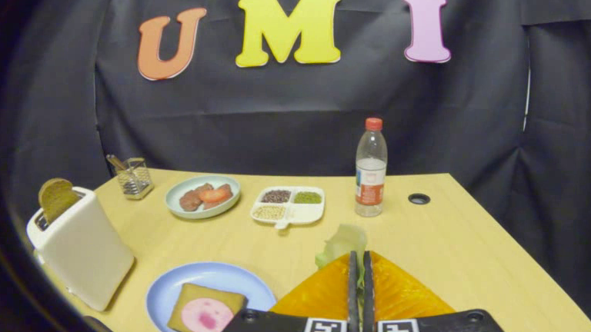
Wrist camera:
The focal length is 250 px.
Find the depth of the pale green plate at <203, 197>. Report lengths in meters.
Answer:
0.611 m
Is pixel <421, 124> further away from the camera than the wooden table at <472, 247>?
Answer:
yes
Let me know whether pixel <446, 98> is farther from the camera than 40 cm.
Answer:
yes
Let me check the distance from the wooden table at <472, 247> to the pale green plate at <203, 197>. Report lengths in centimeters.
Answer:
62.1 cm
